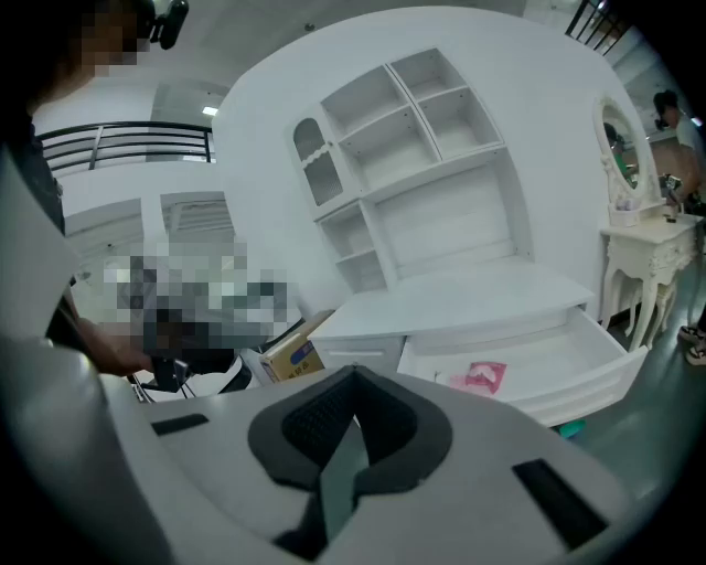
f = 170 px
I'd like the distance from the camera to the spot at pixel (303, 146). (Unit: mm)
776
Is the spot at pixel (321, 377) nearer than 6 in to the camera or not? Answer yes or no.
Yes
